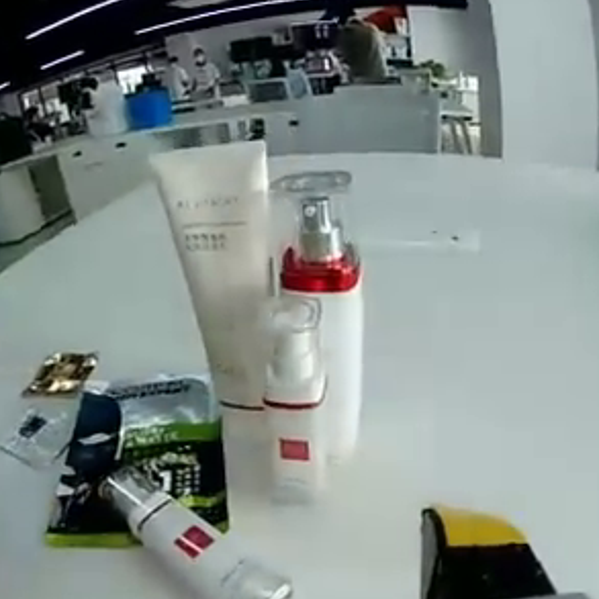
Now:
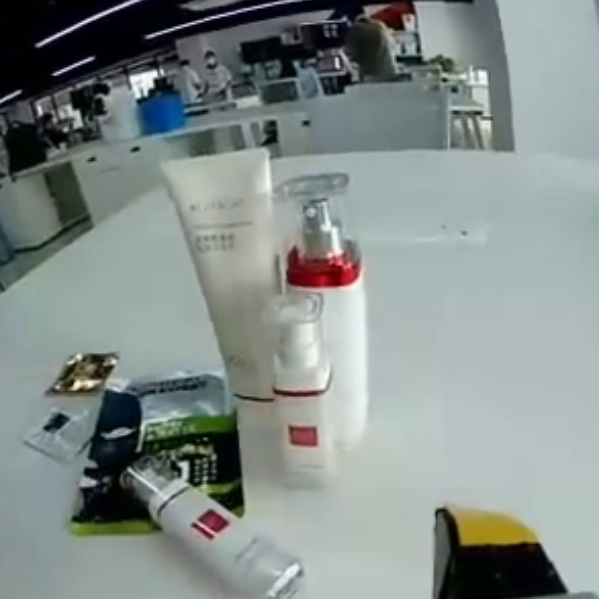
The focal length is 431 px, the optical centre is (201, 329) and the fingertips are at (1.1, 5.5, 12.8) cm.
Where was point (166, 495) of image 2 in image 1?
[148, 508]
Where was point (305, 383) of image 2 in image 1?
[300, 395]
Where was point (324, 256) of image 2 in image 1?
[322, 259]
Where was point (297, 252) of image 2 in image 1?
[293, 254]
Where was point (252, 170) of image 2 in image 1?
[247, 166]
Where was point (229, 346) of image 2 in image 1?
[217, 352]
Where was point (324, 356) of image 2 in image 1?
[319, 366]
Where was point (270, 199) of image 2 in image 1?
[267, 196]
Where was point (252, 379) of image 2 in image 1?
[240, 386]
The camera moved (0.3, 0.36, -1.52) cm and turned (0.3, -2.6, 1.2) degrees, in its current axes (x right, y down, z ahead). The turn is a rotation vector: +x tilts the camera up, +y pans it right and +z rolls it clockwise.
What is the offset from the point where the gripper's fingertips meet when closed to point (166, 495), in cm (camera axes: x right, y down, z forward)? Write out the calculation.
Same point in image 1: (148, 508)
Lens distortion: too large to triangulate
Estimated depth ~ 22.9 cm
Right of the camera ~ -2.0 cm
Down from the camera ~ 9.3 cm
Offset = (right, down, depth) - fingertips = (-2.0, 9.3, 22.9) - (1.1, 5.5, 12.8) = (-3.1, 3.8, 10.1) cm
Would closing now pinch that exact spot? no
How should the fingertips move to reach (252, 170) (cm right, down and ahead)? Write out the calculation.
Same point in image 1: (247, 166)
Lens distortion: small
Corrected for the turn = (247, 166) rotated by (-0.3, 2.6, -1.2) degrees = (263, 167)
Disparity in x = 263 - 252 = 11 px
Pixels from centre = 263 - 201 = 62 px
Depth = (focal length * move right - pixels from centre * move ahead) / disparity = (431 * 0.3 - 62 * (-1.52)) / 11 = (129.3 - (-94.24)) / 11 = 223.54 / 11 = 20.3 cm
Right of the camera ~ 2.5 cm
Down from the camera ~ -7.9 cm
Offset = (right, down, depth) - fingertips = (2.5, -7.9, 20.3) - (1.1, 5.5, 12.8) = (1.4, -13.4, 7.5) cm
Would closing now pinch that exact spot? no
